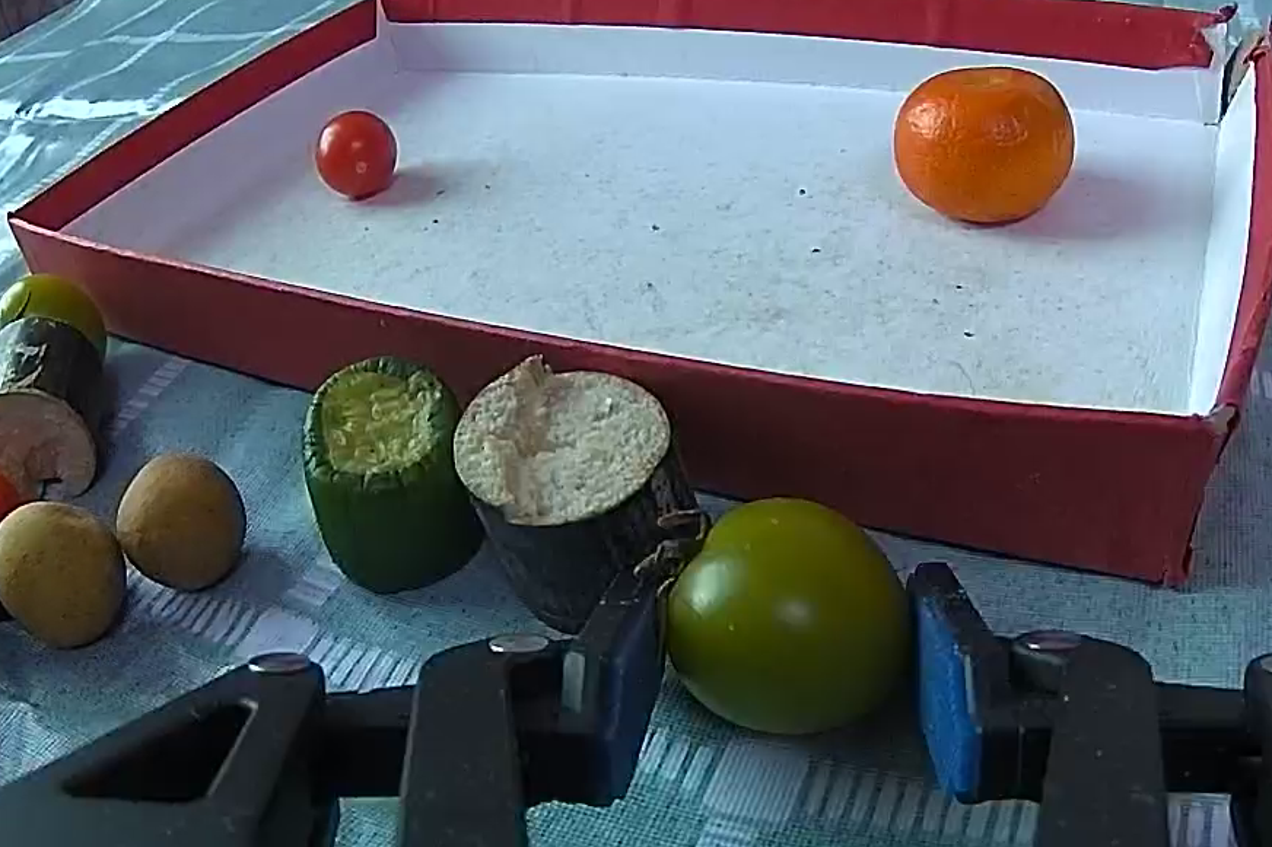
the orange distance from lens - 254 mm
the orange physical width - 45 mm
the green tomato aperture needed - 30 mm
